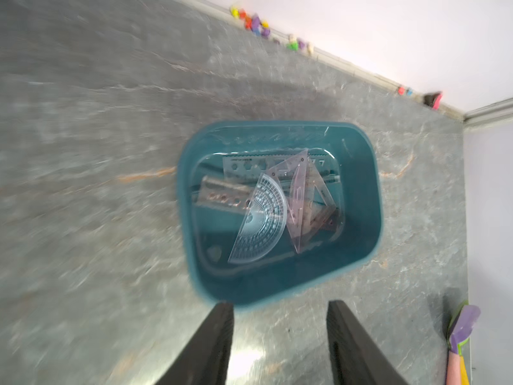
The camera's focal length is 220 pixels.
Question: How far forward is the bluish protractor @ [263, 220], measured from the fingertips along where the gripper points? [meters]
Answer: 0.171 m

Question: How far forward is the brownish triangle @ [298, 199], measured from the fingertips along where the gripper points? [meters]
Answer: 0.205 m

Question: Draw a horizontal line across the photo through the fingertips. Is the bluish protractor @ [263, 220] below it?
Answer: no

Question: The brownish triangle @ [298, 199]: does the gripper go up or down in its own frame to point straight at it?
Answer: down

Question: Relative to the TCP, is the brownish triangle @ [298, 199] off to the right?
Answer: yes

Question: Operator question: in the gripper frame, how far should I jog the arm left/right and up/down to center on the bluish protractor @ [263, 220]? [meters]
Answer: left 0.016 m, down 0.072 m

